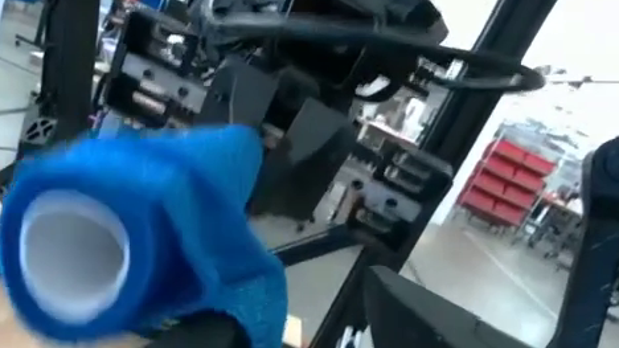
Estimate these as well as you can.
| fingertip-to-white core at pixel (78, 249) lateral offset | left by 5 cm |
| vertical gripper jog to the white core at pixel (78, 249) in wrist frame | up by 2 cm |
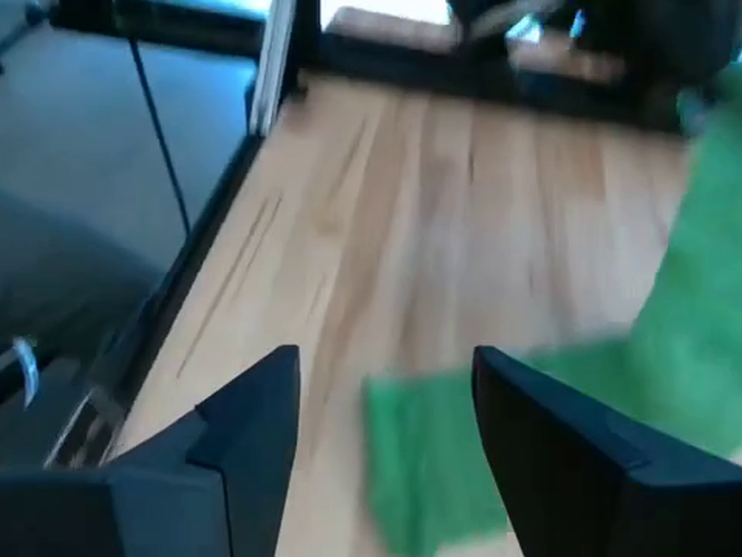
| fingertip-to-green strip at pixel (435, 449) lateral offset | right by 4 cm |
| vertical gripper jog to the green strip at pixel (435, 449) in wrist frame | down by 14 cm |
